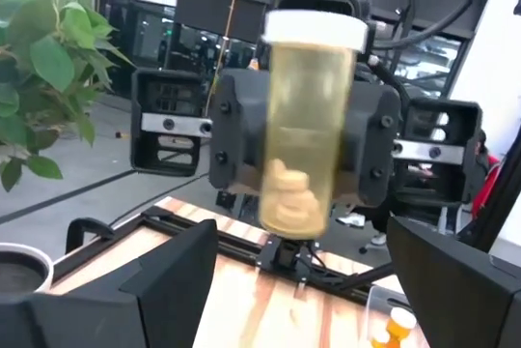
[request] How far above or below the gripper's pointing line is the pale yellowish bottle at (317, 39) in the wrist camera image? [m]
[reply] On the wrist cam picture, the pale yellowish bottle at (317, 39) is away from where the fingers aim, vertically, by 0.061 metres up.
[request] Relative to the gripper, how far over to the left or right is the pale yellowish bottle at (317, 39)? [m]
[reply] The off-center distance of the pale yellowish bottle at (317, 39) from the gripper centerline is 0.002 metres right.
